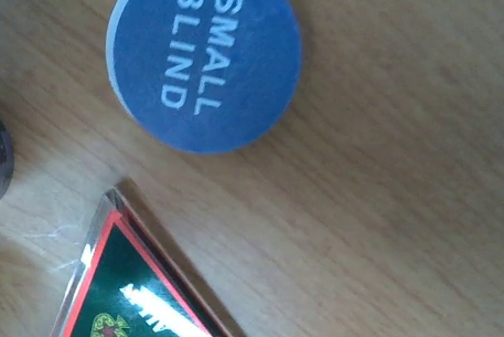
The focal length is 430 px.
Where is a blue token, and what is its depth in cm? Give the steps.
Location: (203, 34)
Opposite edges: (107, 55), (301, 55)
Size in the image = 301 - 107 = 194 px
Real size ≈ 4.8 cm
Distance = focal length · real size / size in the image = 430 · 4.8 / 194 = 10.6 cm
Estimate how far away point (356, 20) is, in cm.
10.9
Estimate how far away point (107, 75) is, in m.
0.118
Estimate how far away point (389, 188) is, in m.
0.120
